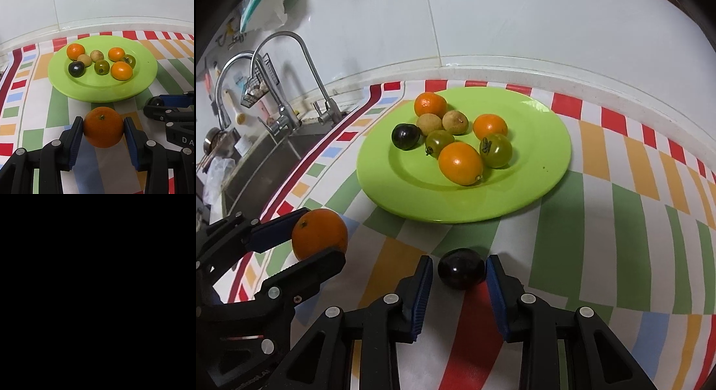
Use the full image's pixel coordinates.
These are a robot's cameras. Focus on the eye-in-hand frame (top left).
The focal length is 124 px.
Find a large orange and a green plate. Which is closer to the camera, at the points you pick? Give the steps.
Large orange: at (103, 126), depth ≈ 10.2 cm
Green plate: at (64, 80), depth ≈ 20.7 cm
Depths: 10.2 < 20.7
Closer: large orange
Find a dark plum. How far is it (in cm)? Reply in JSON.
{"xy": [76, 69], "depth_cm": 21.3}
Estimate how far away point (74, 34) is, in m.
0.323
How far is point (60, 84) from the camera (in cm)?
19.7
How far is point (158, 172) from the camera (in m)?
0.050
